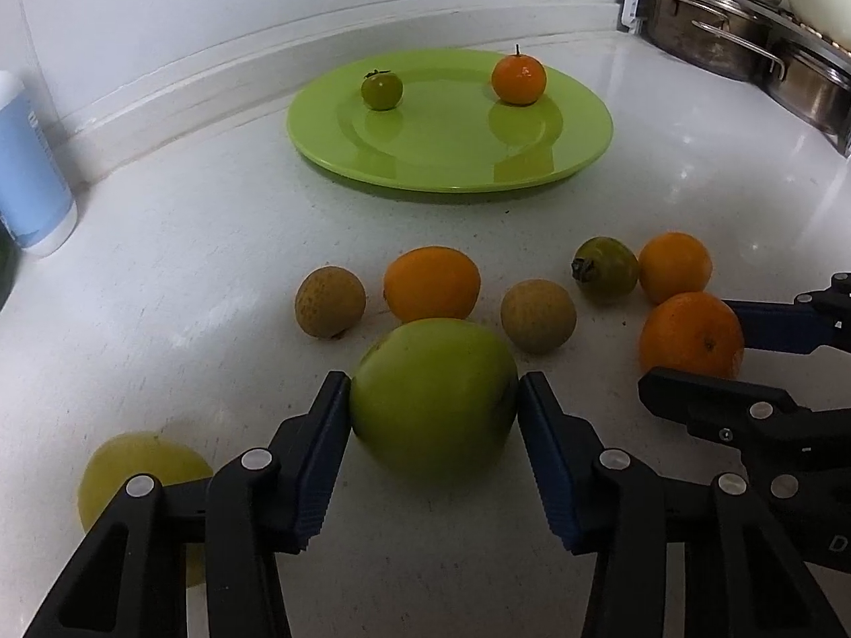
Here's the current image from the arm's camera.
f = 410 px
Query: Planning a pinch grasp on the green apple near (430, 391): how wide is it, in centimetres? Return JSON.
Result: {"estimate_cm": 4.4}
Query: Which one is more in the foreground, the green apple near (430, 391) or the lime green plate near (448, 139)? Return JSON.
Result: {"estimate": "green apple"}
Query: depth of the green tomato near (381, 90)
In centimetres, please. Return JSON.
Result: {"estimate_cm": 27.0}
